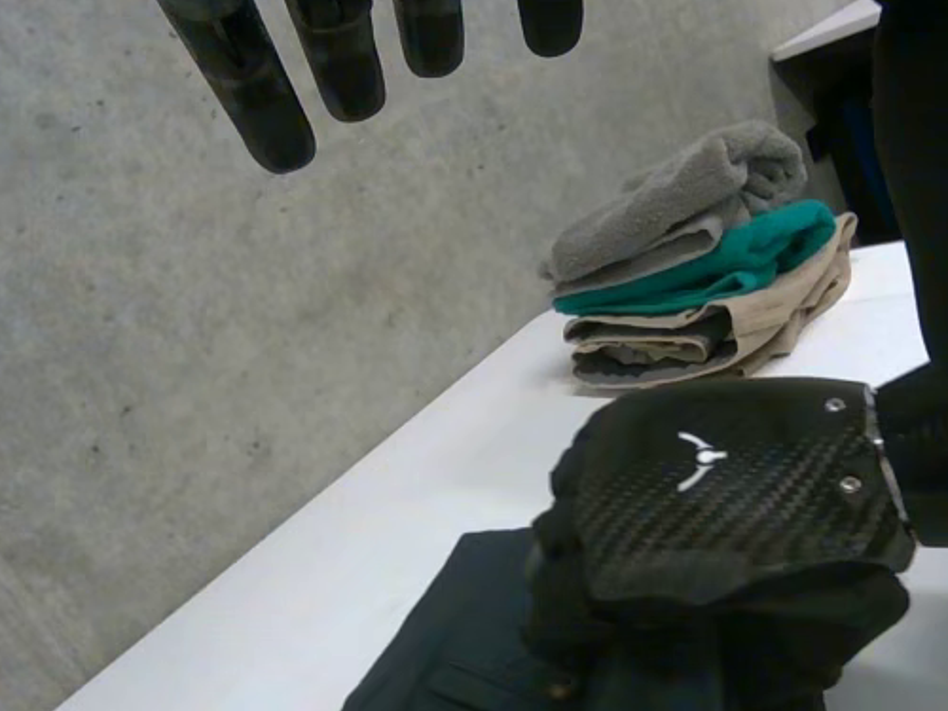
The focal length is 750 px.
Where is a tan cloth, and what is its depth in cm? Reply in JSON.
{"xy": [766, 319], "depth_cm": 56.5}
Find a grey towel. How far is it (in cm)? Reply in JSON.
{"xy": [670, 217], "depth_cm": 57.4}
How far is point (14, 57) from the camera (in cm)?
58.7
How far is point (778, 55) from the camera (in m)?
1.675
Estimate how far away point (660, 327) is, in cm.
60.7
